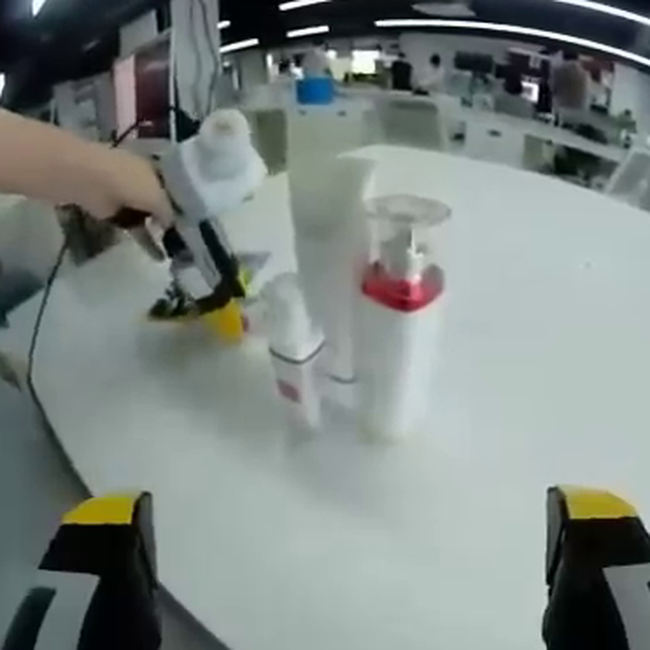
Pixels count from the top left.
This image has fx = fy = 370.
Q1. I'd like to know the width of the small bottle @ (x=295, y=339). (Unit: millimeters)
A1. About 33 mm across.

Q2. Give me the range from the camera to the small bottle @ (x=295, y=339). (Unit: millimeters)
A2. Maybe 210 mm.

